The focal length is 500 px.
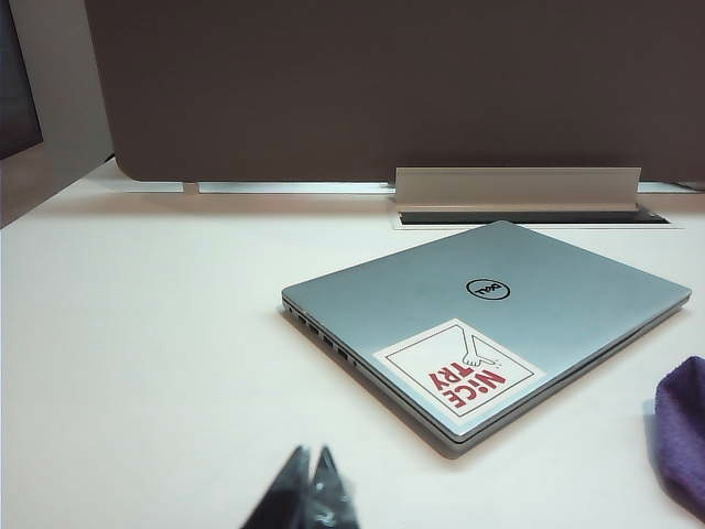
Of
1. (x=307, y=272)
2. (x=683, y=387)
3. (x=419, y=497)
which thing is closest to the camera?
(x=419, y=497)

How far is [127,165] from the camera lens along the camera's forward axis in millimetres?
760

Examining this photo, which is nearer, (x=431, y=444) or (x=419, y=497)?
(x=419, y=497)

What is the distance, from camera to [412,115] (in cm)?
73.1

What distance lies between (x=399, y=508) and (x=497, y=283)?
0.26 metres

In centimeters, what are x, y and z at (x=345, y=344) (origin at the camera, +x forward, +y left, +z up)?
(38.8, 1.3, -6.1)

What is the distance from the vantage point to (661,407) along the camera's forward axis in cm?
33.5

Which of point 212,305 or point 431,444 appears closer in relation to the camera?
point 431,444

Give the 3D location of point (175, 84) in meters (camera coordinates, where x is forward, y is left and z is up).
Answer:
(0.703, 0.260, 0.254)

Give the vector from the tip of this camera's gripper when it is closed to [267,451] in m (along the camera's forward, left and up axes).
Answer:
(0.222, 0.051, -0.079)

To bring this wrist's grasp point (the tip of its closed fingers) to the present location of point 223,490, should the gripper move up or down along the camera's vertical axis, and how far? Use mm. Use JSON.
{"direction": "down", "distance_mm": 92}

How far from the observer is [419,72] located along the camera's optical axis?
70.2cm

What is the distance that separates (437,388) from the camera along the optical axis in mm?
342

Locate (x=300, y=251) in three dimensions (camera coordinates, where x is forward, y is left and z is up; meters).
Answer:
(0.593, 0.073, 0.017)

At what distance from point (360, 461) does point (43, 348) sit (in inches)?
11.17

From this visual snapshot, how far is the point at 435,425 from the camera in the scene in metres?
0.32

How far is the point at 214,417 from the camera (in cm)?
34.3

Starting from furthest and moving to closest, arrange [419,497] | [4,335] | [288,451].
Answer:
1. [4,335]
2. [288,451]
3. [419,497]

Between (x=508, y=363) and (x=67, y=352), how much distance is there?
1.146ft

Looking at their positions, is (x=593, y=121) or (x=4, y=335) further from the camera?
(x=593, y=121)

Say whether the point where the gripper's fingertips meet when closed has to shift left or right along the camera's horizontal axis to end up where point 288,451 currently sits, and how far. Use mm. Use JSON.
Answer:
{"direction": "left", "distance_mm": 37}

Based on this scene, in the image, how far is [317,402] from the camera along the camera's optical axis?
0.36m

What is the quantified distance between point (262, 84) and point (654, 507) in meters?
0.65

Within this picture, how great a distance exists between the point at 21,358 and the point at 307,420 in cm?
24.4

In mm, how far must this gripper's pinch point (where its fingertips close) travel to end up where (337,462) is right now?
230

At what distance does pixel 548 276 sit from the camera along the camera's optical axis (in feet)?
1.65

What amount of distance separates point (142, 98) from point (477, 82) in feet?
1.55
